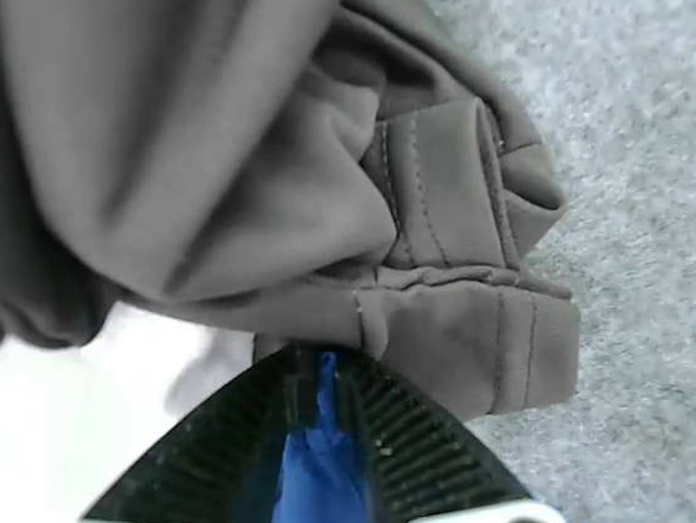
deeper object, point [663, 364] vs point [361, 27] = Point [663, 364]
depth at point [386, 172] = 10.8 cm
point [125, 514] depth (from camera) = 7.8 cm
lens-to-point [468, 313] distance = 11.1 cm
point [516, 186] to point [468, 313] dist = 2.7 cm
